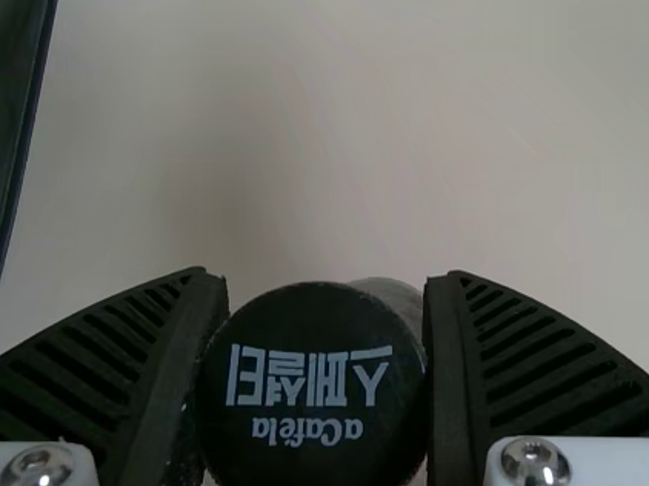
- the coffee bottle at pixel (x=314, y=400) depth estimate: 9.4 cm
- the spot at (x=554, y=323) distance from lens: 9.9 cm
- far object the spot at (x=153, y=394) vs the spot at (x=162, y=234): the spot at (x=162, y=234)
- farthest of the spot at (x=299, y=296) and the spot at (x=362, y=220): the spot at (x=362, y=220)
- the spot at (x=477, y=251) distance from lens: 27.3 cm
- the spot at (x=582, y=68) observed depth: 29.6 cm
